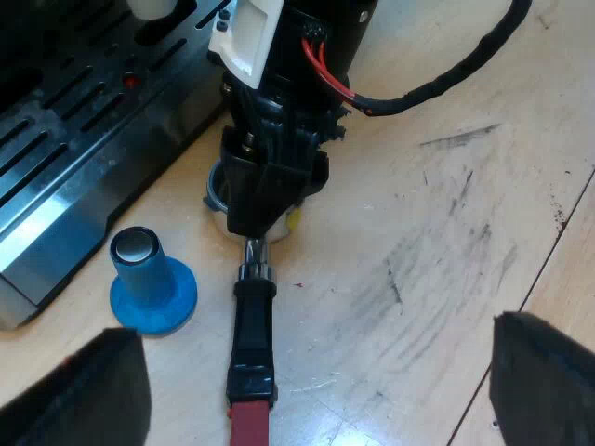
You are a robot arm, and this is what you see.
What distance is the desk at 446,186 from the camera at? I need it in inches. 15.9 inches
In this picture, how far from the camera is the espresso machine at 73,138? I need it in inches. 13.2 inches
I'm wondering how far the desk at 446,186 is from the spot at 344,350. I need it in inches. 5.7 inches
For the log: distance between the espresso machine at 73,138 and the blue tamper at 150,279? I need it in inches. 4.1 inches
